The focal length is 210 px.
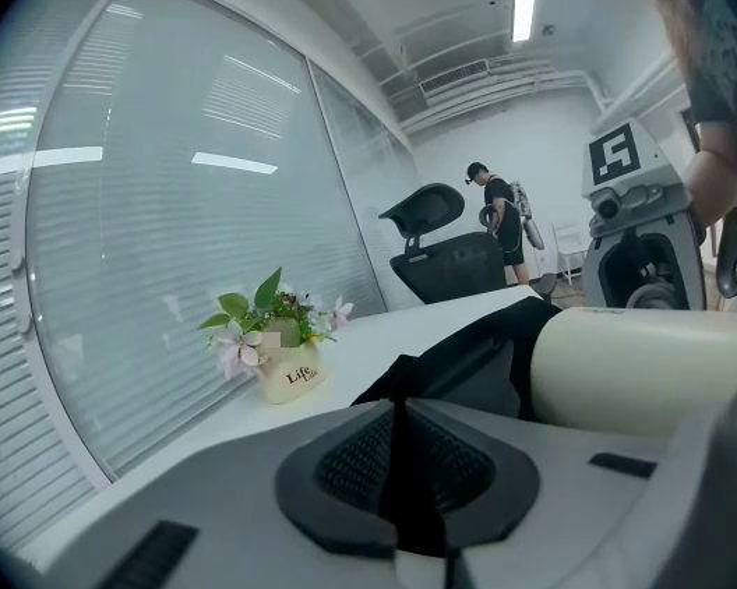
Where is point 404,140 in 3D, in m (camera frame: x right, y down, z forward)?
(0.428, -2.087, 2.423)

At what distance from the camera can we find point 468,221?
8.615 ft

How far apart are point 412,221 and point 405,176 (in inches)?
63.16

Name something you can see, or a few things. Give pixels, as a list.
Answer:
- glass wall (183, 198)

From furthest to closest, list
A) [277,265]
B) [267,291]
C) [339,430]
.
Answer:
[277,265] > [267,291] > [339,430]

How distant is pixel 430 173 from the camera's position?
106.79 inches

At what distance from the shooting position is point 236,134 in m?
0.514

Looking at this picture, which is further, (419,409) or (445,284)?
(445,284)

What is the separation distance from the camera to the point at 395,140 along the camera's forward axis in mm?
2080

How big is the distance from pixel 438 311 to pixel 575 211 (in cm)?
318.6

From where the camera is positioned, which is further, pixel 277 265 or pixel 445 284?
pixel 445 284

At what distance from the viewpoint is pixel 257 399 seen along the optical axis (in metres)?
0.361

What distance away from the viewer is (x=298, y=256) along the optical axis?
2.188 ft

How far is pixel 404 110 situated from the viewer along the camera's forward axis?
2399mm

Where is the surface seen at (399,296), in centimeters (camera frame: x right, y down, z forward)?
(17.8, 1.2, 118.4)

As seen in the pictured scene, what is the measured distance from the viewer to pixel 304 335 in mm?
337

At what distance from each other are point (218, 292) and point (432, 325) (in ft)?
1.613

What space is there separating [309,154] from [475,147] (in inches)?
109.03
